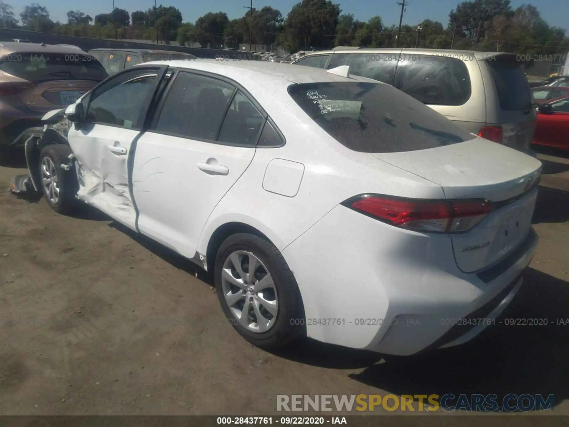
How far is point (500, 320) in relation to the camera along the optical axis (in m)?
3.31

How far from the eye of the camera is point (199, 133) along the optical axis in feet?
10.2

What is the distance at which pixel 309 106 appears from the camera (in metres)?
2.69

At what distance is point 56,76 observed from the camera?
6.70m

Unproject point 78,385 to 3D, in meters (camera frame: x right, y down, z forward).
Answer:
(-1.15, 0.95, 2.53)

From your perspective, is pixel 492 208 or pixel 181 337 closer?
pixel 492 208

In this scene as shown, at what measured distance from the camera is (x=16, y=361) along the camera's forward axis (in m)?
2.68

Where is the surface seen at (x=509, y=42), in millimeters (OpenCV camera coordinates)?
(21086, -16026, 42594)

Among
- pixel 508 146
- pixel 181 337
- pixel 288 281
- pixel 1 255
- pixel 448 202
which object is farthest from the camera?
pixel 508 146

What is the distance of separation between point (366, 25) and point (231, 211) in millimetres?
64515

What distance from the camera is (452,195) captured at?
6.98ft

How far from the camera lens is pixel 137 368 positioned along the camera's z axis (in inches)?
105

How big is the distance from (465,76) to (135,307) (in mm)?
4243

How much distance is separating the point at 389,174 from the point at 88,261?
9.38ft

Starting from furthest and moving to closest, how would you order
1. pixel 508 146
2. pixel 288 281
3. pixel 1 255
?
pixel 508 146 > pixel 1 255 > pixel 288 281

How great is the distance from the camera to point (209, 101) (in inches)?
124

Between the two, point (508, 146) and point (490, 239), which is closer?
point (490, 239)

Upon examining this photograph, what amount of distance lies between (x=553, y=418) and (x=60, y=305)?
3.19 meters

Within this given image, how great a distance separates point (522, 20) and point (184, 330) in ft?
179

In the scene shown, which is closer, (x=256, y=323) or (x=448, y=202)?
(x=448, y=202)

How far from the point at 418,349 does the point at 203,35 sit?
7331 cm

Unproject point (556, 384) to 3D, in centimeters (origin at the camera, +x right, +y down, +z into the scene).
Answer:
(161, 101, 269)

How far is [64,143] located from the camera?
475 cm
